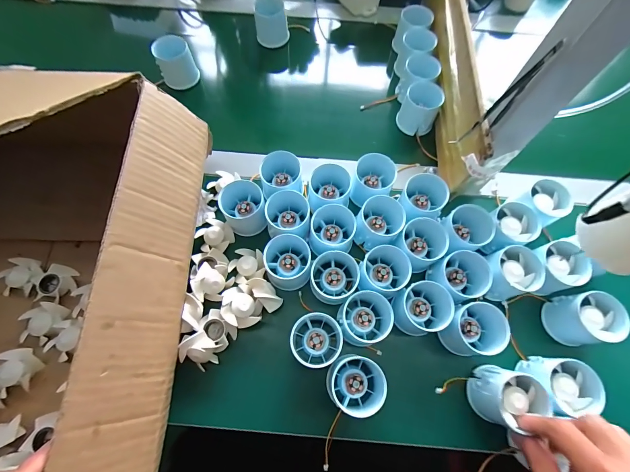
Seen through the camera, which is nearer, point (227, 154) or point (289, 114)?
point (227, 154)

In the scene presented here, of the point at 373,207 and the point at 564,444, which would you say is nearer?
the point at 564,444

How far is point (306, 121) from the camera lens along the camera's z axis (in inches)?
43.62

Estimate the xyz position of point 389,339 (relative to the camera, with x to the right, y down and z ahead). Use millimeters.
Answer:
(86, 119, 351)

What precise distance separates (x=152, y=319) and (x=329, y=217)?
220 mm

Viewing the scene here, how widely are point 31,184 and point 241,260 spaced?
0.308 meters

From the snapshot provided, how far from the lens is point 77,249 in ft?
1.243

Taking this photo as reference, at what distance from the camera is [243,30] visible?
72.2cm

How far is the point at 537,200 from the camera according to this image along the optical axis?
0.379 metres

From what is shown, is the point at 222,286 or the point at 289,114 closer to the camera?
the point at 222,286

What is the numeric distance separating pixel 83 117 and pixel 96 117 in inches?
1.06

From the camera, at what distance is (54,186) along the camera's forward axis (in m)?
0.444

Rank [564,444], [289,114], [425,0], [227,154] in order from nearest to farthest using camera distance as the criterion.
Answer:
[564,444]
[227,154]
[425,0]
[289,114]

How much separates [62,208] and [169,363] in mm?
354

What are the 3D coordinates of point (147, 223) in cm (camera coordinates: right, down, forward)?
(-15.6, -1.2, 28.4)

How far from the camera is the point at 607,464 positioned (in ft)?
0.691

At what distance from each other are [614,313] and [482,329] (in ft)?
0.436

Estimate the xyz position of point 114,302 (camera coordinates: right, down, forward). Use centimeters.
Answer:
(-16.3, 5.4, 24.8)

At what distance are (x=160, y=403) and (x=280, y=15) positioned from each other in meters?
0.572

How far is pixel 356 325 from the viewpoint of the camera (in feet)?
1.112

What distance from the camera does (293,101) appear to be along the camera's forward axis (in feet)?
3.300

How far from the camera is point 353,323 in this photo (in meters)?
0.339

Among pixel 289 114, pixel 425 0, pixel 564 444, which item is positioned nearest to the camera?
pixel 564 444
